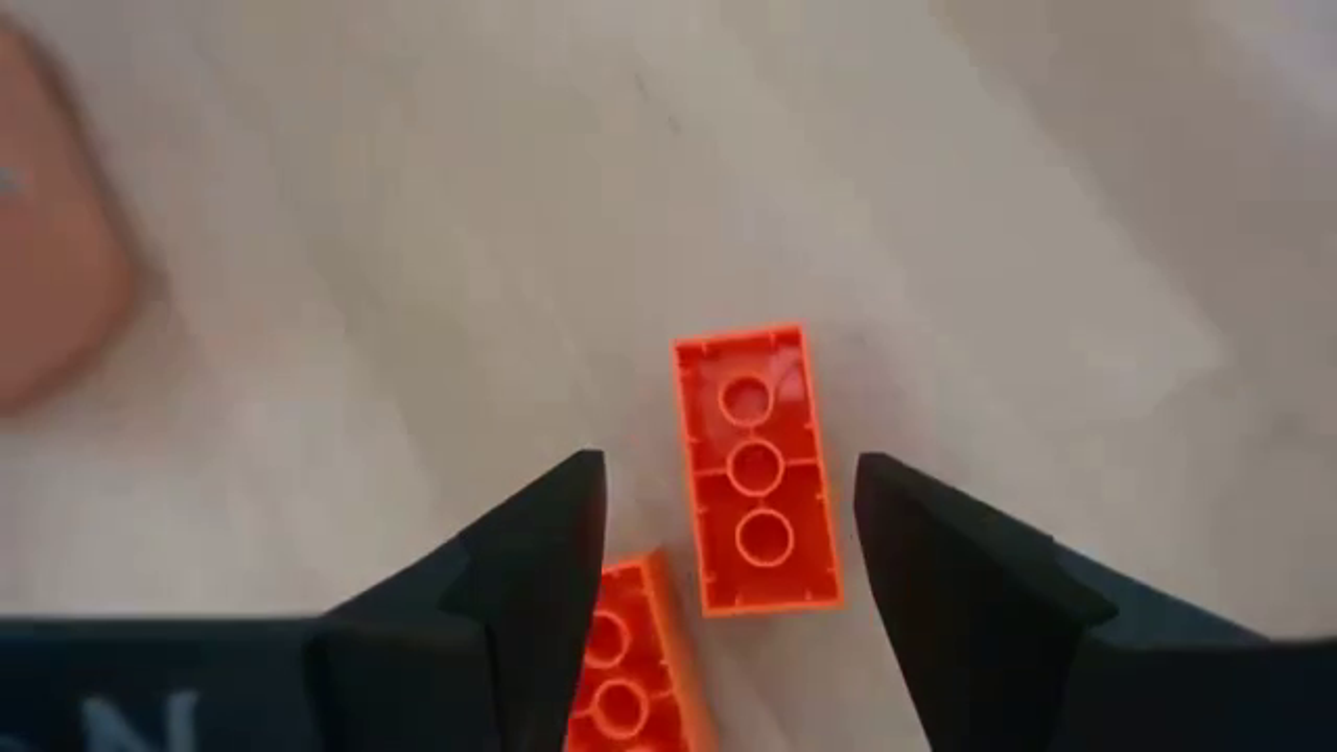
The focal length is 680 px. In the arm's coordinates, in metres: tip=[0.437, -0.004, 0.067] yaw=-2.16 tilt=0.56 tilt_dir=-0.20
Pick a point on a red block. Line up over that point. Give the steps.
Red block: at (763, 529)
Where the gripper would land: (757, 484)
Error right in the image ≈ 0.001 m
Error up in the image ≈ -0.010 m
Image right, in the arm's axes = (cos(yaw), sin(yaw)) = (cos(-2.16), sin(-2.16)) = (-0.556, -0.831)
Image up, in the arm's axes = (-sin(yaw), cos(yaw)) = (0.831, -0.556)
Move = error right · image right + error up · image up = 0.001 · (-0.556, -0.831) + (-0.010) · (0.831, -0.556) = (-0.009, 0.005) m
Goal = tip + move = (0.437, -0.004) + (-0.009, 0.005) = (0.428, 0.001) m
Distance to move = √((-0.009)² + 0.005²) = 0.010 m
Lined up before the move (within 0.02 m)? 0.010 < 0.02, so yes
